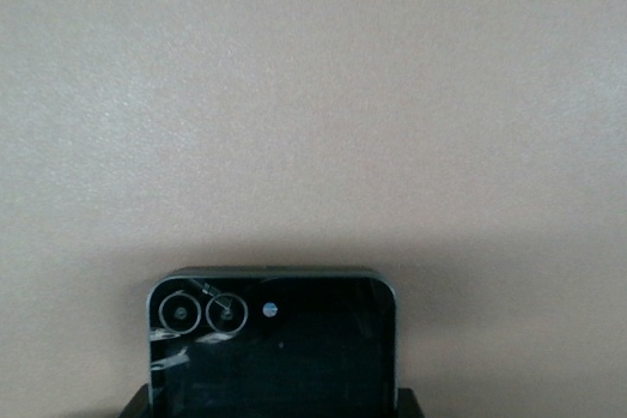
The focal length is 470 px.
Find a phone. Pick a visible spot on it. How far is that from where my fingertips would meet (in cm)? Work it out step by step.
Where the fingertips would meet: at (277, 404), depth ≈ 16.4 cm
Phone: at (274, 358), depth ≈ 13.1 cm
Forward = object depth - fingertip depth = 13.1 - 16.4 = -3.3 cm
Right of the fingertips ≈ 0.1 cm
Down from the fingertips ≈ -2.6 cm
Total distance = √(forward² + right² + down²) = √((-3.3)² + 0.1² + (-2.6)²) = 4.2 cm
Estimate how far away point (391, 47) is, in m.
0.149
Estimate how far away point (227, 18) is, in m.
0.142
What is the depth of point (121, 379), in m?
0.144
